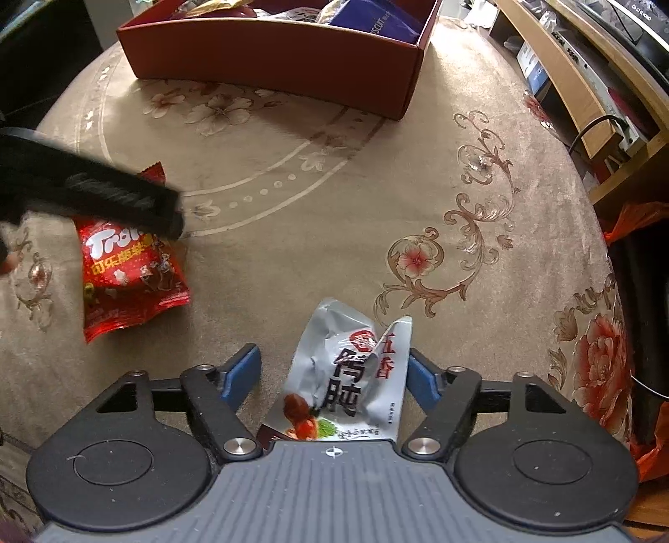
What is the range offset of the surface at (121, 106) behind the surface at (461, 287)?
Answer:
roughly 4.0 cm
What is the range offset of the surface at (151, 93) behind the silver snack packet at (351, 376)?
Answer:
roughly 9.0 cm
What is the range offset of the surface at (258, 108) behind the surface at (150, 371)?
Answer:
roughly 6.1 cm
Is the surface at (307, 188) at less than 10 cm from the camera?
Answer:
no
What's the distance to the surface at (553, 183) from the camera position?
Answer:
roughly 20.3 cm
